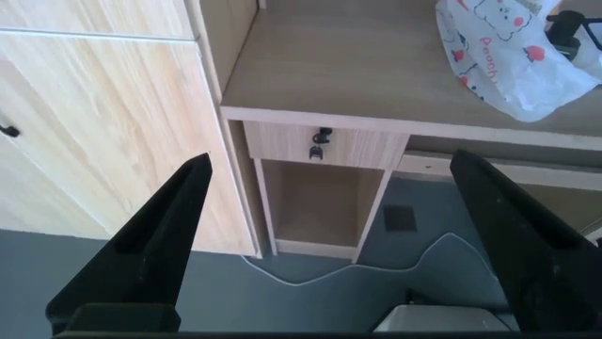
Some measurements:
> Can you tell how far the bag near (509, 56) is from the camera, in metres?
Approximately 0.45 m
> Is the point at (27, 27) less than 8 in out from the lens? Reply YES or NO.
NO
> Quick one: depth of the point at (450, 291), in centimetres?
Approximately 103 cm
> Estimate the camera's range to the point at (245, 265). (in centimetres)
Approximately 107 cm
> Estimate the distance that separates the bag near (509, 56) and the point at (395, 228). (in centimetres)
Approximately 79 cm
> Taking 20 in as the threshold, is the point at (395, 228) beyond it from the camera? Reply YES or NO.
YES
